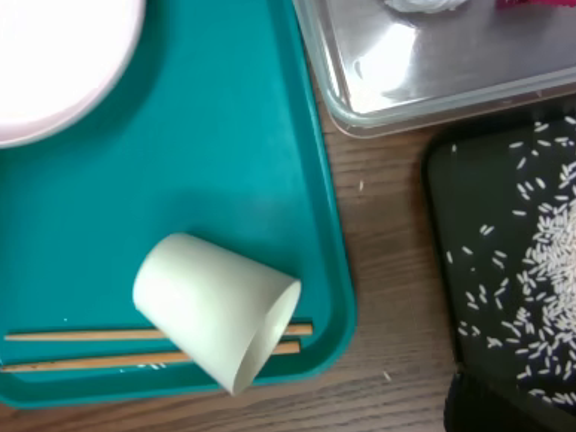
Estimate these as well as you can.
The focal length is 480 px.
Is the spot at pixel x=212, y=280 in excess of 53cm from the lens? no
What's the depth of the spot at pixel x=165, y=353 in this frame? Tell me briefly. Looks like 34.1cm.
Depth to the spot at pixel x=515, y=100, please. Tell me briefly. Estimated at 29.9cm.
